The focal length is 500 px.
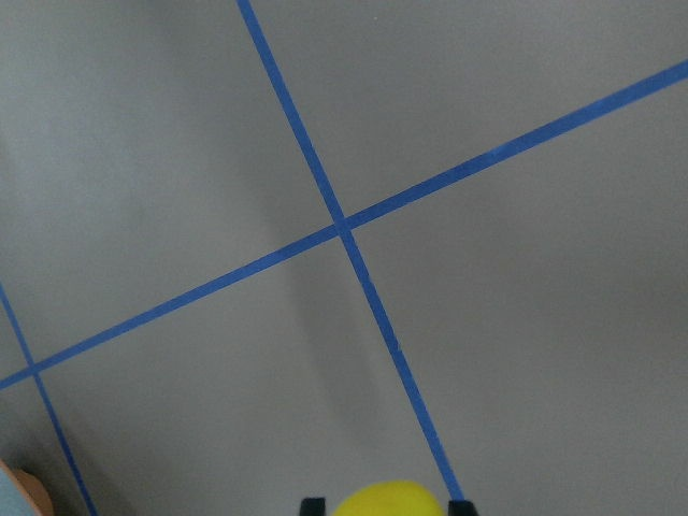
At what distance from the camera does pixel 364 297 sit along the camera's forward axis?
38.6 centimetres

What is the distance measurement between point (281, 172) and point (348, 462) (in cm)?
24.5

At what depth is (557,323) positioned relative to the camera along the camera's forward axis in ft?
1.108

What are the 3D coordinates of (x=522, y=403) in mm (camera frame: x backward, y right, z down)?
(-353, 127, 105)

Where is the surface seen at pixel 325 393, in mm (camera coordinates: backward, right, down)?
(-411, -16, 114)

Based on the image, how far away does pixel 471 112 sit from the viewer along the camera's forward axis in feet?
1.112

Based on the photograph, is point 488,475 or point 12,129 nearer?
point 488,475

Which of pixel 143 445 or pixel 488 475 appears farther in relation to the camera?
pixel 143 445

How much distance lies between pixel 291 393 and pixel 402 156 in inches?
8.58

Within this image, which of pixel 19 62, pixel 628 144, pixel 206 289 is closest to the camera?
pixel 628 144

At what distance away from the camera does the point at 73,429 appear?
52.8 centimetres

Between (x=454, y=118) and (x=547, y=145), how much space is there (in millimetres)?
64

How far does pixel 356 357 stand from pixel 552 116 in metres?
0.225

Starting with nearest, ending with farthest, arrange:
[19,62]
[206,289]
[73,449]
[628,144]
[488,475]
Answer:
[628,144]
[488,475]
[206,289]
[19,62]
[73,449]

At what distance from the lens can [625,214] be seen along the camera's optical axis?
314 millimetres

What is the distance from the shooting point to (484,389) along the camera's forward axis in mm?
362

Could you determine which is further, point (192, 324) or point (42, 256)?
point (42, 256)

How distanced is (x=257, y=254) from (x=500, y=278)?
0.195 meters

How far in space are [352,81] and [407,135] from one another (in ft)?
0.194

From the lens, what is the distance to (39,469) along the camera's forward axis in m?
0.558

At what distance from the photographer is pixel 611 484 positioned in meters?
0.339

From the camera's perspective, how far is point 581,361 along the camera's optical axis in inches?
13.21

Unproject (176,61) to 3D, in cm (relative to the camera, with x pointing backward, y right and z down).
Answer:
(-41.8, -14.1, -16.4)
